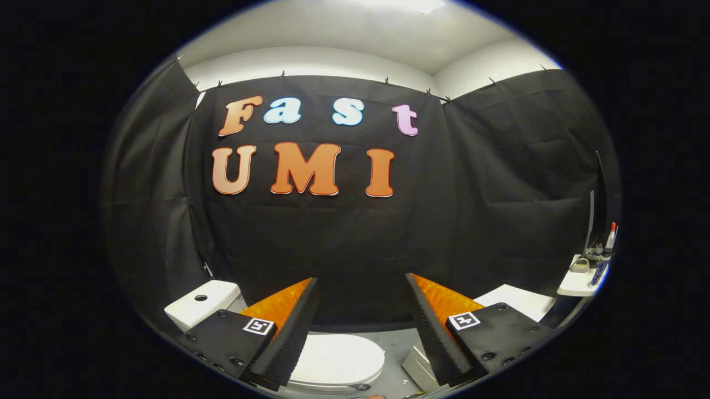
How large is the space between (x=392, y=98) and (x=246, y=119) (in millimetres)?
1160

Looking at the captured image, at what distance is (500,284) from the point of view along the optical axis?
831mm

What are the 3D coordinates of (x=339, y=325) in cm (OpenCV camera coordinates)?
(-15.8, 102.1, 107.6)

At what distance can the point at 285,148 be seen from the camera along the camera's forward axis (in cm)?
98.7

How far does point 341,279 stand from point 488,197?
3.797 feet

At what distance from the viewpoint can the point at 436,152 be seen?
1.27 metres

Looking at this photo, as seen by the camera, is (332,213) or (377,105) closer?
(332,213)

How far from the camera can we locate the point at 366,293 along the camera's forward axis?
1077mm

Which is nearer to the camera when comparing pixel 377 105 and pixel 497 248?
pixel 497 248

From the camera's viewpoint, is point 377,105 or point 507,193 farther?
point 377,105

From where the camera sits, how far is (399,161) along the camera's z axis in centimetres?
118.7

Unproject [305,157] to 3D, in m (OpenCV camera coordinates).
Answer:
(-0.325, -0.337, 1.017)

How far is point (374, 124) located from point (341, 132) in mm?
258

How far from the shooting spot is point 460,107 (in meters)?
1.26

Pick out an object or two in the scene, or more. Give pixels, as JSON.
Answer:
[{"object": "lid", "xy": [337, 359]}]

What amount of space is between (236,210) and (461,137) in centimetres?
176.6

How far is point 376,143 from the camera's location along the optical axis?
1153 mm

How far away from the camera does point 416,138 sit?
125.4cm
